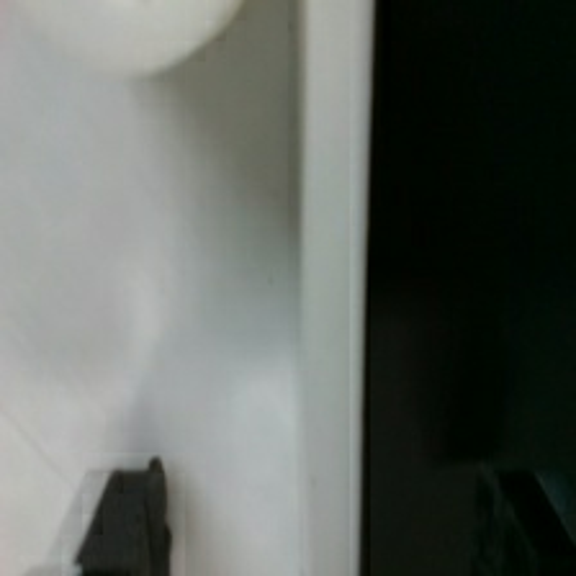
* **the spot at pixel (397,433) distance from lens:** 8.8 centimeters
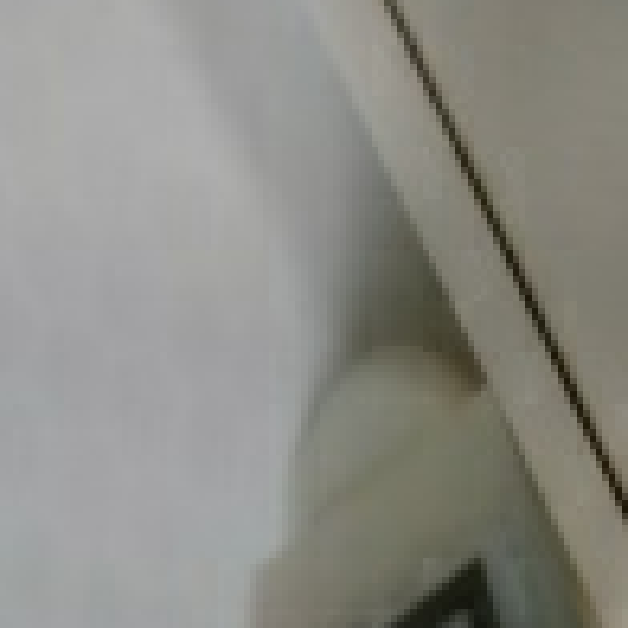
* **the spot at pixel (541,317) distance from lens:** 11.3 centimeters
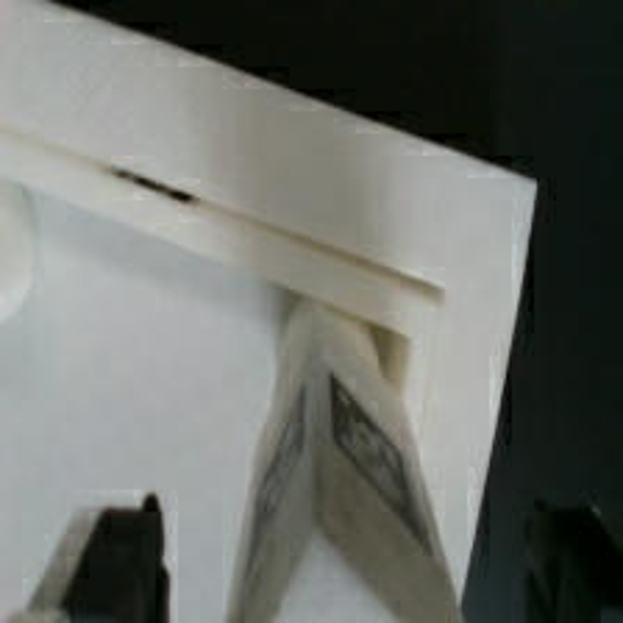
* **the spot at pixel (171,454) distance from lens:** 15.1 centimeters
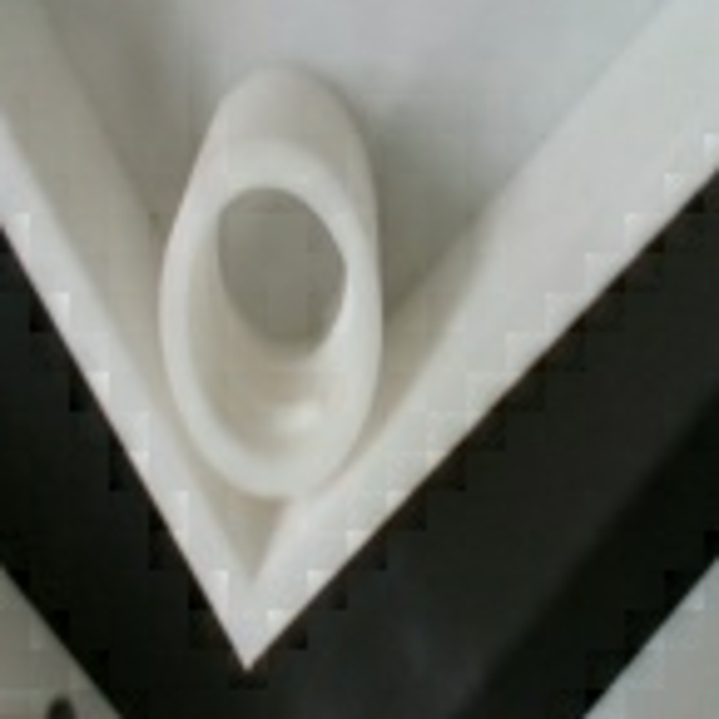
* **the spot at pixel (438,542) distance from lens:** 15.4 centimeters
